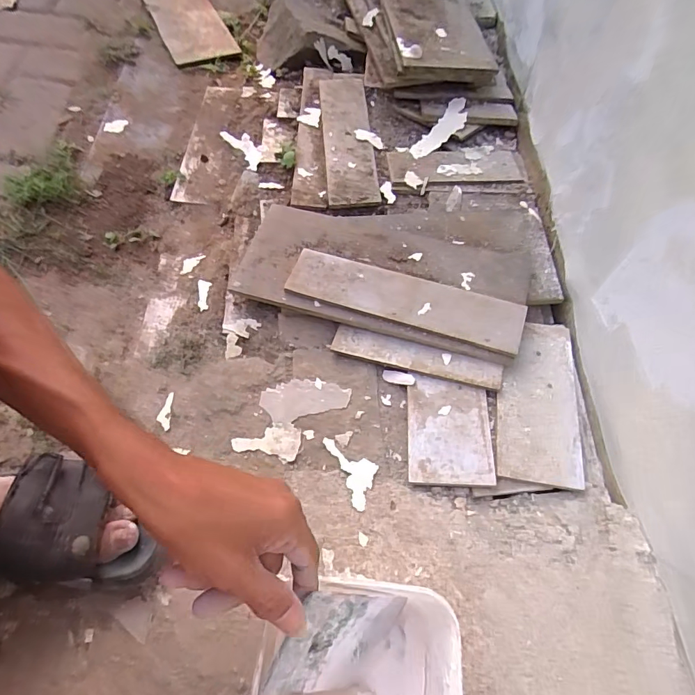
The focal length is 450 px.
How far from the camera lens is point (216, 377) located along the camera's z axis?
535 mm

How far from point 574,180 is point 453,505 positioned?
41.0cm

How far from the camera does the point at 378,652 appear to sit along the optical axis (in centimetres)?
36.0

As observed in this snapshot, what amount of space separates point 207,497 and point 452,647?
203 mm

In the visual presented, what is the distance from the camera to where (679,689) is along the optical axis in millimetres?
364

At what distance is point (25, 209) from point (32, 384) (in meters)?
0.527

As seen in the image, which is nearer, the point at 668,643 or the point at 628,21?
the point at 668,643

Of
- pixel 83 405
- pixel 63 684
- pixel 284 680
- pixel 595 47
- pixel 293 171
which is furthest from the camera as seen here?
pixel 293 171

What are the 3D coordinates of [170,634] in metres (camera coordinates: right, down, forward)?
(-0.150, 0.243, 0.381)

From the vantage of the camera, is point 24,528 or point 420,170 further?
point 420,170

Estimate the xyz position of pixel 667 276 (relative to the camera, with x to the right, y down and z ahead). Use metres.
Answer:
(0.287, -0.063, 0.404)

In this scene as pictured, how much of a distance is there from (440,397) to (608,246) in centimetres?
25.0

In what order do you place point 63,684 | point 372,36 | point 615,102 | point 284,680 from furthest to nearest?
point 372,36 > point 615,102 > point 63,684 > point 284,680

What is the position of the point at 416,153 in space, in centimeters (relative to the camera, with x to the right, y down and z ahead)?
(10.4, -29.5, 68.5)

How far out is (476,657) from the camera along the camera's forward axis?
1.229 ft

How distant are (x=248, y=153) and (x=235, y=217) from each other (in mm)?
141

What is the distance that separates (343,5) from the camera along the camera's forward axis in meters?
0.855

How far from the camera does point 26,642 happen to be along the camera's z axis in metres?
0.386

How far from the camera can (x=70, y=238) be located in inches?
25.13

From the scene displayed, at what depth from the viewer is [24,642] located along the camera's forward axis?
0.386m

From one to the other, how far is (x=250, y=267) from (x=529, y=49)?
0.573m

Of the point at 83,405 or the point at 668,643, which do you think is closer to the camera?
the point at 83,405

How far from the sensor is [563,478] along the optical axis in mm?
448
